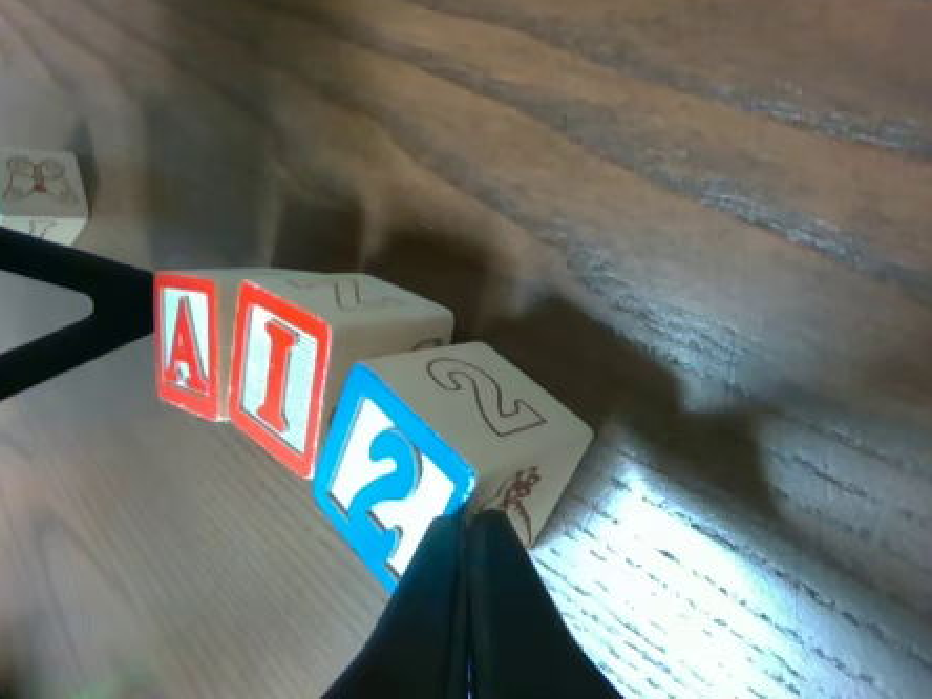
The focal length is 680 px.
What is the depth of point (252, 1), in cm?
17.3
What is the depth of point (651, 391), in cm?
10.6
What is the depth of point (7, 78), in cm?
31.7
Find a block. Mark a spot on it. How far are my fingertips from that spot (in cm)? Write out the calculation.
Where the fingertips would meet: at (458, 567), depth ≈ 9.5 cm
Block: at (454, 437), depth ≈ 9.5 cm
Forward = object depth - fingertip depth = 9.5 - 9.5 = 0.0 cm
Right of the fingertips ≈ -0.1 cm
Down from the fingertips ≈ -1.8 cm
Straight-line distance = √(forward² + right² + down²) = √(0.0² + (-0.1)² + (-1.8)²) = 1.8 cm
